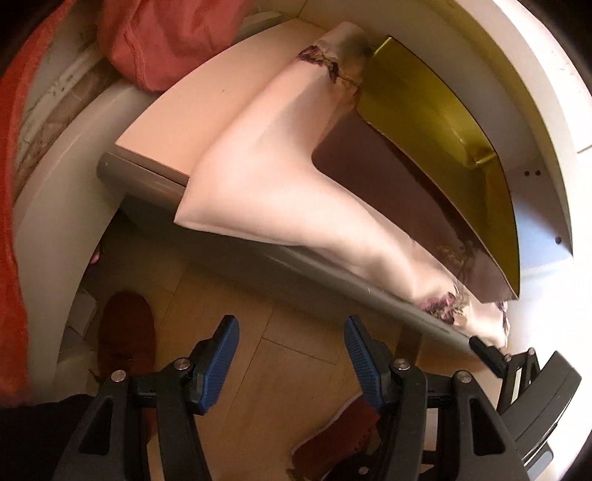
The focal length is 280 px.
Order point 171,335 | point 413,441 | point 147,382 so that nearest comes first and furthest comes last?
point 413,441, point 147,382, point 171,335

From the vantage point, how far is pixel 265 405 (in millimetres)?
408

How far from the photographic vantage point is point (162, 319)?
1.216 feet

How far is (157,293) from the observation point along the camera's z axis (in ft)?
1.23

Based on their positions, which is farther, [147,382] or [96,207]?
[96,207]

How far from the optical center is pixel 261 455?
1.255 ft

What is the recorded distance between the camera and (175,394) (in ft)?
0.19

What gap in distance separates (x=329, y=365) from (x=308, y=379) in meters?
0.05

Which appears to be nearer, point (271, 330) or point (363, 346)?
point (363, 346)

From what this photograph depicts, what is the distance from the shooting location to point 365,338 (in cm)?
8.9

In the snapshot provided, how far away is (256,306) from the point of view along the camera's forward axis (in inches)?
17.00

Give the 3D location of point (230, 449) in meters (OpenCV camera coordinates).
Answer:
(-0.107, 0.351, 0.367)

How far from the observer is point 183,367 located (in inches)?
2.75

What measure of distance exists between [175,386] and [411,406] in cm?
6.4

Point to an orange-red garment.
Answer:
[167,37]

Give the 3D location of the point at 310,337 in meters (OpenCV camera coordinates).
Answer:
(0.039, 0.146, 0.458)

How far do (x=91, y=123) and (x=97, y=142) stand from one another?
23mm

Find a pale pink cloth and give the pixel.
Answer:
(266, 178)

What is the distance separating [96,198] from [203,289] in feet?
0.79
